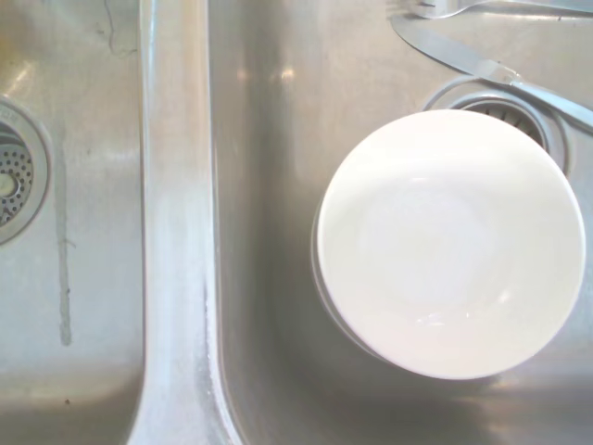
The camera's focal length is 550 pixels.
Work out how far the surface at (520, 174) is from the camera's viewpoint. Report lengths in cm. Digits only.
33.2
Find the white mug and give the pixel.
not in frame
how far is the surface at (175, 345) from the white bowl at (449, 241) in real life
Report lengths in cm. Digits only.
18.5
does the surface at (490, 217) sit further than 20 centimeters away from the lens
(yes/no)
yes
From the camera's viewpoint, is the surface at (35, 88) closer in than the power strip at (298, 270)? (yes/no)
can't see any power strip
